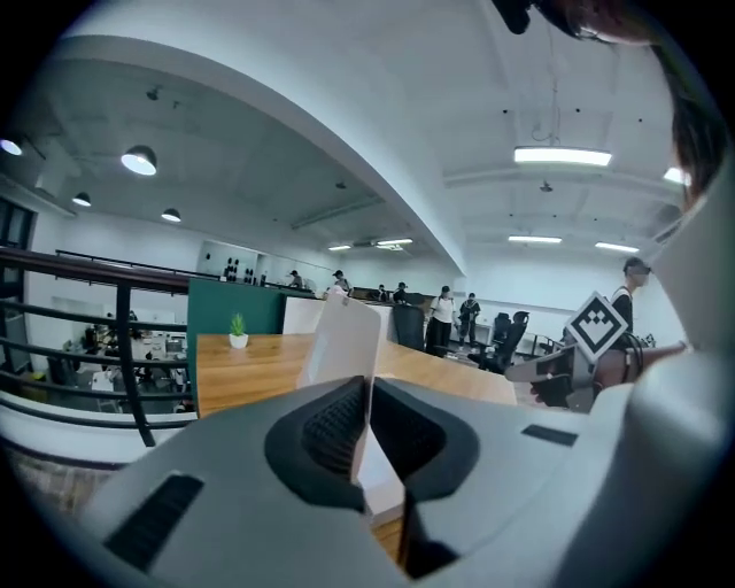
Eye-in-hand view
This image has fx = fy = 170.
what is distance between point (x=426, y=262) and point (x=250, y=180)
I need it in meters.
About 5.76 metres

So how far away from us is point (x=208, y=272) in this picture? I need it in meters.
About 4.18 metres

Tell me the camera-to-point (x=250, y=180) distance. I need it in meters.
About 3.43 metres

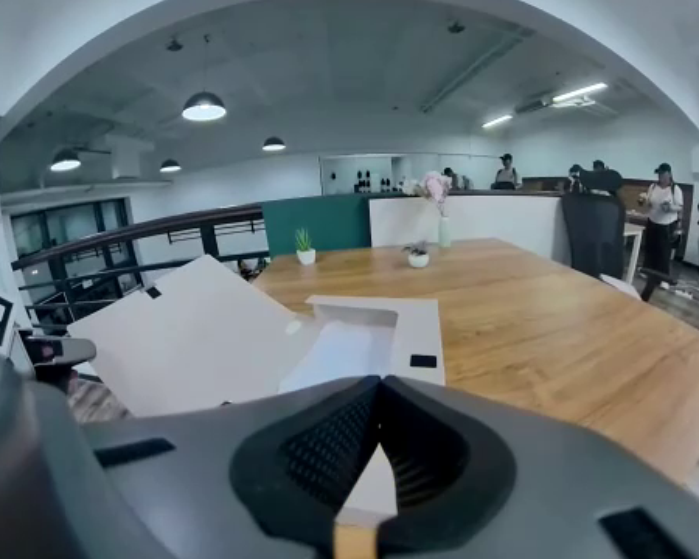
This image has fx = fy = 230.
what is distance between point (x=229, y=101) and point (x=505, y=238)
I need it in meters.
About 5.98 metres

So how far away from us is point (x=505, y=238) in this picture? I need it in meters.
About 0.98 metres

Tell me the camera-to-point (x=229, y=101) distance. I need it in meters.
About 4.16 metres

